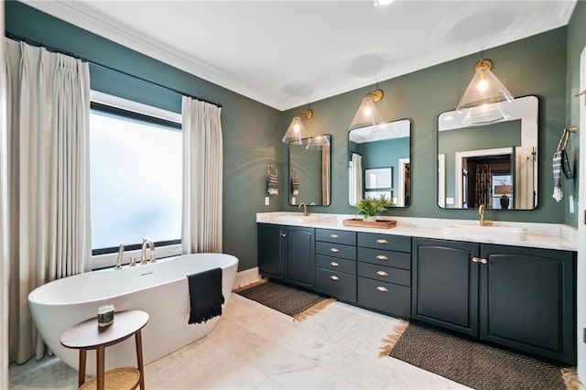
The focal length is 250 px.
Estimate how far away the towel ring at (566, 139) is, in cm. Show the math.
Opposite edges: (574, 126), (557, 152)
Physical size ≈ 24.0 cm
Apparent size = √((574 - 557)² + (152 - 126)²) = 31 px
Depth = focal length · physical size / apparent size = 250 · 24.0 / 31 = 193.5 cm
